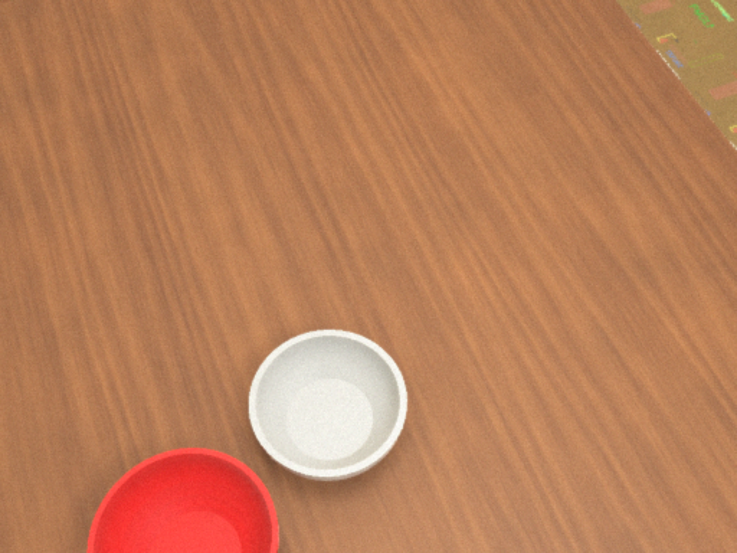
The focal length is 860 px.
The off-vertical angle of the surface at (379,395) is 46 deg.
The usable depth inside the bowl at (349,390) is 28 millimeters.
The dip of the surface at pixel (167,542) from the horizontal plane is 0 deg.
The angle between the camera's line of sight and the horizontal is 58 deg.
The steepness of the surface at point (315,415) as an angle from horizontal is 0 deg.
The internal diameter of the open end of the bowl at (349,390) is 82 millimeters.
